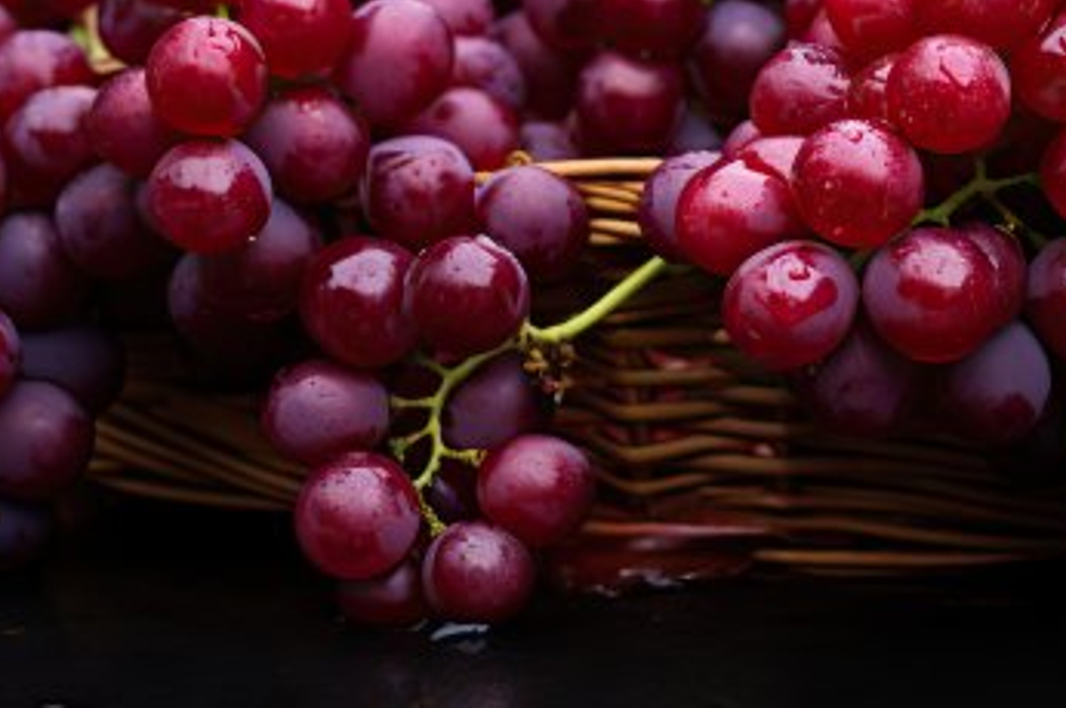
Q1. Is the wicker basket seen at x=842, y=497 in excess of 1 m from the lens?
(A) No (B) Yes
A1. (A) No

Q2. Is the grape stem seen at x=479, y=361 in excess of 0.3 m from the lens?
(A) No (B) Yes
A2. (B) Yes

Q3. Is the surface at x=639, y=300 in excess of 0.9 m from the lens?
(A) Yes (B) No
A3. (B) No

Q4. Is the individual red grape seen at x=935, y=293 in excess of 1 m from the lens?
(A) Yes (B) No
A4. (B) No

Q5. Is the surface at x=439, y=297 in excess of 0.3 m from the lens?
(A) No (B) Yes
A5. (B) Yes

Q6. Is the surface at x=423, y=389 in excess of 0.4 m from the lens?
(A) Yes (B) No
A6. (A) Yes

